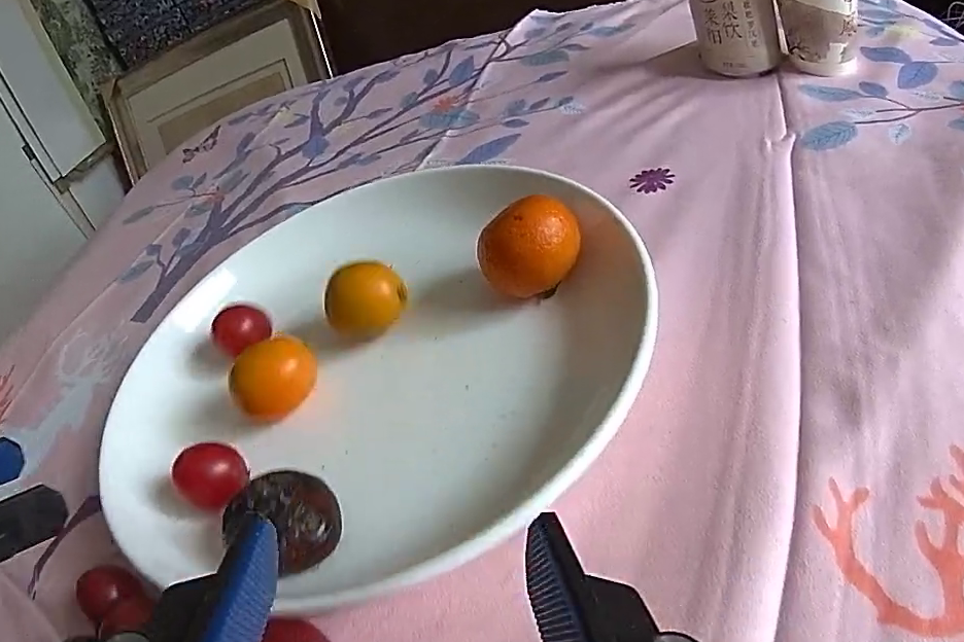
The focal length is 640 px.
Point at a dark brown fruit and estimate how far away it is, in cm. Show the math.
Position in the image: (298, 518)
Opposite edges: (237, 492), (336, 547)
Size in pixels = √((336 - 237)² + (547 - 492)²) = 113 px
Actual size ≈ 4.0 cm
Depth = focal length × actual size / size in pixels = 640 × 4.0 / 113 = 22.7 cm
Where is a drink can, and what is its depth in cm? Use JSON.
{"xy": [727, 13], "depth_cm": 34.5}
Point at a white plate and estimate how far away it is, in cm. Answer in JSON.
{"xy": [504, 430], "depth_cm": 23.5}
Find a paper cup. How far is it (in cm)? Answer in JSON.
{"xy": [818, 8], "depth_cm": 30.2}
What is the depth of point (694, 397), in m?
0.215
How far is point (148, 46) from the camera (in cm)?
143.6
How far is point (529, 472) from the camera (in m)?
0.210
